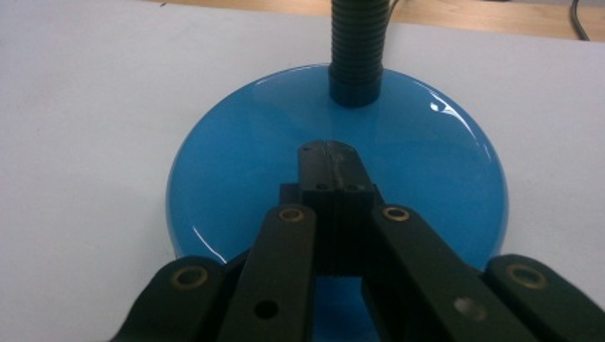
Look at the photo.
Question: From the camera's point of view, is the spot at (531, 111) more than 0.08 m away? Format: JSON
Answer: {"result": true}

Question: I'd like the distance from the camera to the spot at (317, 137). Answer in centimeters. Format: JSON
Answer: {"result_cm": 13.1}

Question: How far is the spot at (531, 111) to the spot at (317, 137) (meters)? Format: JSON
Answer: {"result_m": 0.125}

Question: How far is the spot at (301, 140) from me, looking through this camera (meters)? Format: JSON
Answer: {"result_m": 0.130}

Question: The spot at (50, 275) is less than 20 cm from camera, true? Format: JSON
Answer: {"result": true}

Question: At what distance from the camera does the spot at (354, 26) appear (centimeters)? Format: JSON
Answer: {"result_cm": 11.7}

